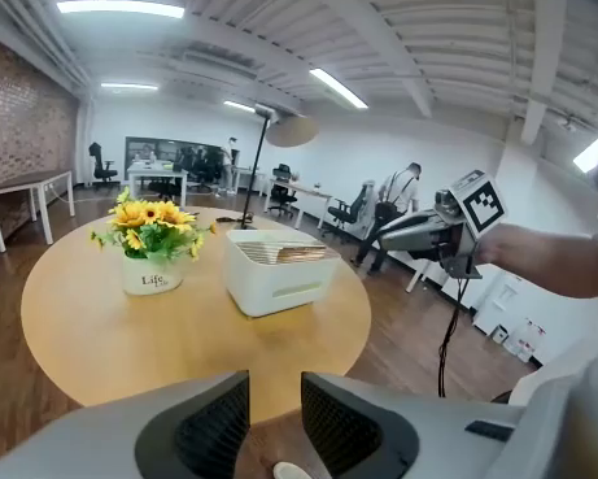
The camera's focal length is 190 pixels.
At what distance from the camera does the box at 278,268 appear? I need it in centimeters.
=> 29.5 cm, roughly.
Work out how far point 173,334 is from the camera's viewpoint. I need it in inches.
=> Maybe 9.7 in.
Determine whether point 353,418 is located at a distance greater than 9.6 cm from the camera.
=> no
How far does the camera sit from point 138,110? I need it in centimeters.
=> The camera is 350.8 cm from point 138,110.
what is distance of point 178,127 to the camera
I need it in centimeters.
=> It's roughly 423.6 cm from the lens.
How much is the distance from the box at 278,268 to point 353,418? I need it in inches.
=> roughly 9.6 in
